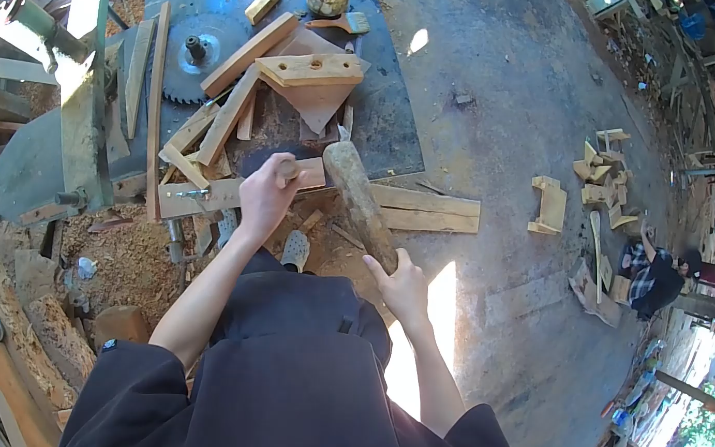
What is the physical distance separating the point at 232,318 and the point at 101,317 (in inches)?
47.54

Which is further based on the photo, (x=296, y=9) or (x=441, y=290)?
(x=441, y=290)

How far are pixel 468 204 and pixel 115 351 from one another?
1636 mm

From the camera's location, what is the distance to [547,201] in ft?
5.240

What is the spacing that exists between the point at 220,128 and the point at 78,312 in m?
1.522

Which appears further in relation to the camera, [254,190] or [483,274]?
[483,274]

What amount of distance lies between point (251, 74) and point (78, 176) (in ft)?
1.497

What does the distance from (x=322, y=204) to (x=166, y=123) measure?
35.01 inches

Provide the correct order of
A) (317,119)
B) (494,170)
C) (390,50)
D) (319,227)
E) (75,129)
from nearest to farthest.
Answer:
(75,129), (317,119), (390,50), (319,227), (494,170)

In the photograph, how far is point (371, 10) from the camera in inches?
30.40

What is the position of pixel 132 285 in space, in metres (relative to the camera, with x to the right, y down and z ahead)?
(-1.122, 0.322, 1.295)

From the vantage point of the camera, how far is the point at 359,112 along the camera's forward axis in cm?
77.9

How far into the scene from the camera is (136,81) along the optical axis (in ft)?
2.118

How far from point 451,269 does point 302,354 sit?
1397mm

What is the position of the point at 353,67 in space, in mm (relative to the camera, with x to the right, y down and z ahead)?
(2, -356, 667)

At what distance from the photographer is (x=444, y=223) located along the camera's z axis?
1.594 meters

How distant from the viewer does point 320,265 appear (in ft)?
4.925

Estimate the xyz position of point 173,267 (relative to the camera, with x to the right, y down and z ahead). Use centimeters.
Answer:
(-90.2, 21.9, 138.0)

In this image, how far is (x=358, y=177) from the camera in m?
0.562

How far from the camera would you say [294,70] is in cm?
63.9

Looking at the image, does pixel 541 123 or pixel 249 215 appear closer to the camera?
pixel 249 215

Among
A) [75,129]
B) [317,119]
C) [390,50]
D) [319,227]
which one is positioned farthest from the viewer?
[319,227]

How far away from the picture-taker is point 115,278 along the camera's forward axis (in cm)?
126.8
